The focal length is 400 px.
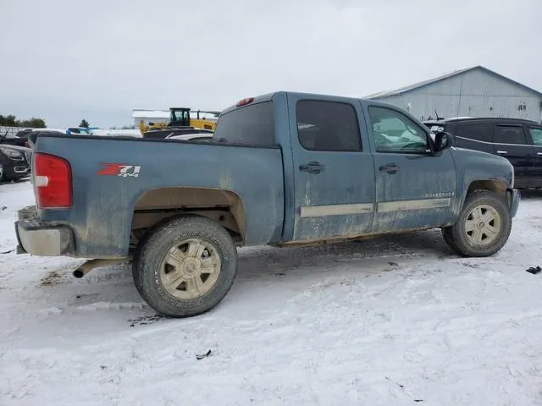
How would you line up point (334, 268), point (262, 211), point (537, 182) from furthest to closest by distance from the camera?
1. point (537, 182)
2. point (334, 268)
3. point (262, 211)

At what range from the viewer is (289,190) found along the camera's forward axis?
354 centimetres

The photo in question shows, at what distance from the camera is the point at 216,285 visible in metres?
3.34

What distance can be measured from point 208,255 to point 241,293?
668mm

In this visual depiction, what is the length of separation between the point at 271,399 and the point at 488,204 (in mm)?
3875

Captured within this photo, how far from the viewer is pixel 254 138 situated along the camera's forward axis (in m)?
3.97

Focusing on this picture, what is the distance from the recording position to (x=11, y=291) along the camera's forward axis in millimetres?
3850

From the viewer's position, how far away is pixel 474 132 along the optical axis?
8.42 m

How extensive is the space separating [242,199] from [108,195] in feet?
3.43

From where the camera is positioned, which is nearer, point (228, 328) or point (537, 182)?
point (228, 328)

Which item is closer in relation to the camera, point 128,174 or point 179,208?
point 128,174

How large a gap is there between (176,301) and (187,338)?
1.22ft

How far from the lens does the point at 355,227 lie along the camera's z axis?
156 inches

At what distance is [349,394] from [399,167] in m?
2.54

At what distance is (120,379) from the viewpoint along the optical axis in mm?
2436

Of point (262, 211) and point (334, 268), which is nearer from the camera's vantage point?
point (262, 211)

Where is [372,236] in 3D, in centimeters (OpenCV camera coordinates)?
(108, 36, 428)

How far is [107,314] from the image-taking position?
338 centimetres

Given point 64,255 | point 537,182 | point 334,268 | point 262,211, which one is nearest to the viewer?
point 64,255

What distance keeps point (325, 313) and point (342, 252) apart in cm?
194

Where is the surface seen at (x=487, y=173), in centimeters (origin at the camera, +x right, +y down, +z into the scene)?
(261, -35, 481)

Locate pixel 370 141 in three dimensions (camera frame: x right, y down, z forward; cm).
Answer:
(102, -63, 407)

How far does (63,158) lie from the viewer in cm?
275
